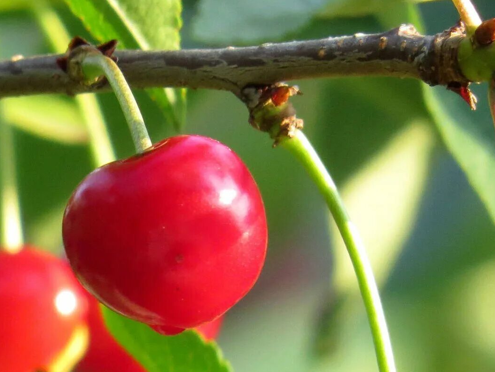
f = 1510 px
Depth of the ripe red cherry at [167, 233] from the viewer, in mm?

around 126 mm

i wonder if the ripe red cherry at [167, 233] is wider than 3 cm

nope

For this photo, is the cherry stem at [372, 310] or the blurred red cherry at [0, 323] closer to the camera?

the cherry stem

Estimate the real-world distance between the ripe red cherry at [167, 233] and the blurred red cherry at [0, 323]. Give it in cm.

around 7.3 cm

